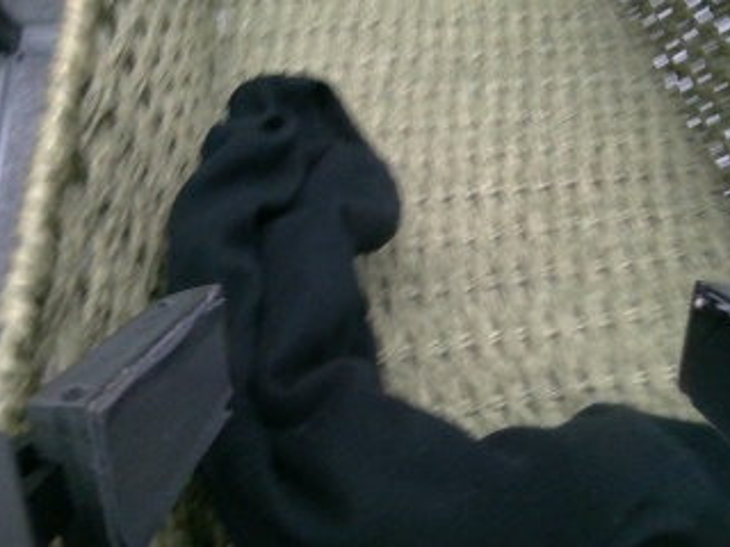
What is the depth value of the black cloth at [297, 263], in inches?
6.4 inches

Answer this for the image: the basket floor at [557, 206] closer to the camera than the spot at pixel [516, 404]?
no

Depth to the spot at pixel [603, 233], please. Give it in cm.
22.6 centimeters

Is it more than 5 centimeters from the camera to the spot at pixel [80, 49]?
yes

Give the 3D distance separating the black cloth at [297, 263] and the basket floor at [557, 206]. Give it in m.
0.137 meters

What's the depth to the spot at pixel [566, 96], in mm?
264 millimeters

